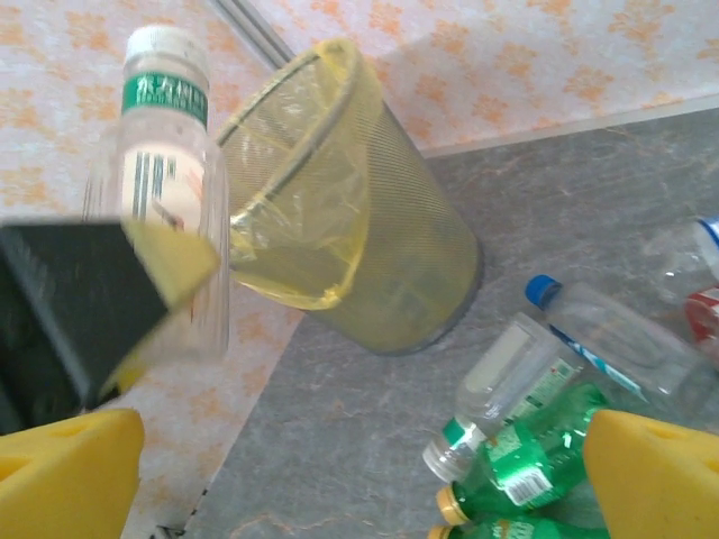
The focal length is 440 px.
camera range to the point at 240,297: 73.3 cm
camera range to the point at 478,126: 69.1 cm
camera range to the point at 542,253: 49.2 cm
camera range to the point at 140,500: 64.2 cm
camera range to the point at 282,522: 51.1 cm
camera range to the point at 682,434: 7.8 cm
